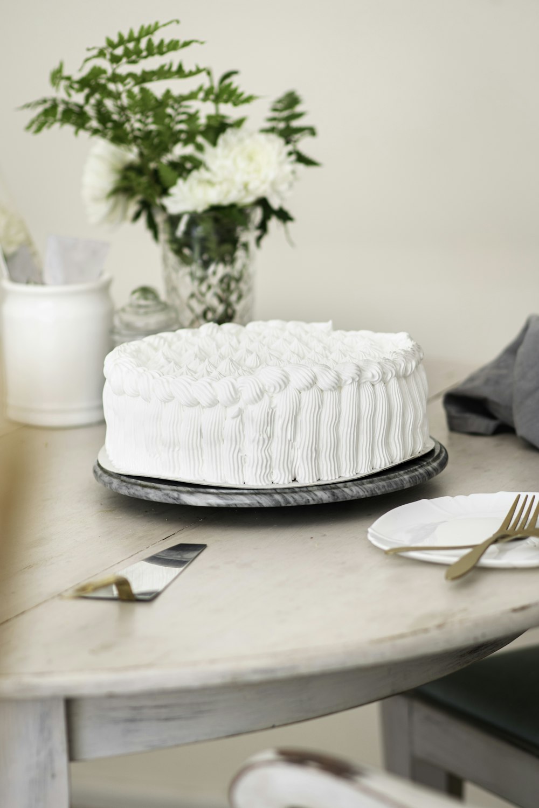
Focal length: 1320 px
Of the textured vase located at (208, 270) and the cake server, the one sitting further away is the textured vase.
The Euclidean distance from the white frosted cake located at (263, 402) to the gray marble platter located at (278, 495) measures 7.8 cm.
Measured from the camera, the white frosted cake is 109.6 cm away.
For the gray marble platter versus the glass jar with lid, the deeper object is the glass jar with lid.
